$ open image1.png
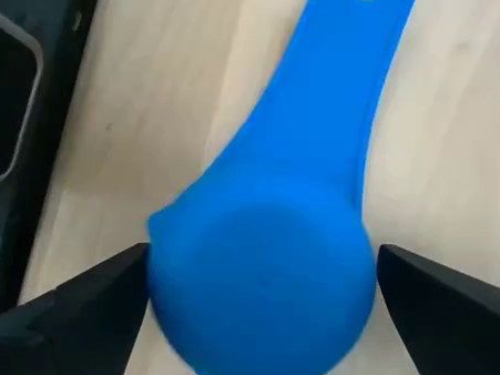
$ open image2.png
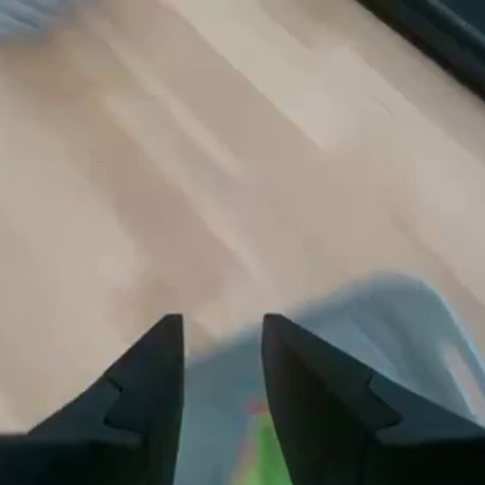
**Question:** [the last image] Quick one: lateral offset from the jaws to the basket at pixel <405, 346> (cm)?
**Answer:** 12 right

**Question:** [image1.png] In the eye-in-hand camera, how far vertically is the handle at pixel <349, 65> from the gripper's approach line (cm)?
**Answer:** 6 up

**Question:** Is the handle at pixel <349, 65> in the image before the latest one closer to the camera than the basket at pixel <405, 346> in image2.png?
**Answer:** yes

